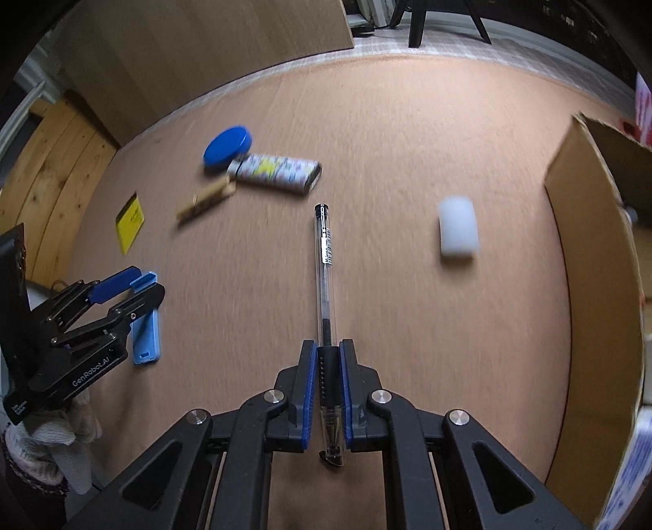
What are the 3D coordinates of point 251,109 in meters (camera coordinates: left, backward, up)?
(0.085, -0.224, 0.193)

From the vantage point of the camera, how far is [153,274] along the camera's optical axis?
0.607 feet

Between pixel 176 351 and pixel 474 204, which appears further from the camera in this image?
pixel 176 351

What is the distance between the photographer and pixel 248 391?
0.443 ft

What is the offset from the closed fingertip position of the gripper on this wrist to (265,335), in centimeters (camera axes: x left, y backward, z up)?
(3.7, -1.3, 0.5)

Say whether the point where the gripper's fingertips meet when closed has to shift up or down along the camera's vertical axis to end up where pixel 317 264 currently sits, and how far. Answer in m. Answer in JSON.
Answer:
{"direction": "up", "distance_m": 0.046}

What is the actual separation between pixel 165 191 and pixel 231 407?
9.16 inches

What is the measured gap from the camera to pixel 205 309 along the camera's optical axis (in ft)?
0.53

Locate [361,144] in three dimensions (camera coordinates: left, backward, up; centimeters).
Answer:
(-2.5, -16.3, 10.1)

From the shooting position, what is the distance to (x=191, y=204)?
0.598 ft

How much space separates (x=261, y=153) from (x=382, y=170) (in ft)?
0.35

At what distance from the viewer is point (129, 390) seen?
6.53 inches

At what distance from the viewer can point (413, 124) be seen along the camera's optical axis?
0.514 feet

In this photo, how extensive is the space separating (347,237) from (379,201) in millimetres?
31

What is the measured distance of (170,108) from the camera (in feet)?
1.04

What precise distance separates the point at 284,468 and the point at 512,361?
0.14 m

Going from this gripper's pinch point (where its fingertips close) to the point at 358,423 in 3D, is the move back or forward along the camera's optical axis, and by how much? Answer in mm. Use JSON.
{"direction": "back", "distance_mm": 63}

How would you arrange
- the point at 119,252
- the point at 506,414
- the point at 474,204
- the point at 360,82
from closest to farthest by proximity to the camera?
the point at 506,414
the point at 474,204
the point at 360,82
the point at 119,252

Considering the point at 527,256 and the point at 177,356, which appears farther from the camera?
the point at 177,356

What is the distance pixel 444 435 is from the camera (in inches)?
2.33

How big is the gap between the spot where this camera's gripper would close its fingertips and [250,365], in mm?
50

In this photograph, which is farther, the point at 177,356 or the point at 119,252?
the point at 119,252

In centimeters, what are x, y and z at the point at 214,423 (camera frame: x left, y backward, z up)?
(3.5, -6.3, -4.4)

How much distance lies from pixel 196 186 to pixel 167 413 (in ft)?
0.66

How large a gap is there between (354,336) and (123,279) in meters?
0.21

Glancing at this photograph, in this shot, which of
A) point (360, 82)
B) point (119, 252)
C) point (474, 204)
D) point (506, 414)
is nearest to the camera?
point (506, 414)

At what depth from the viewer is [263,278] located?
0.503 feet
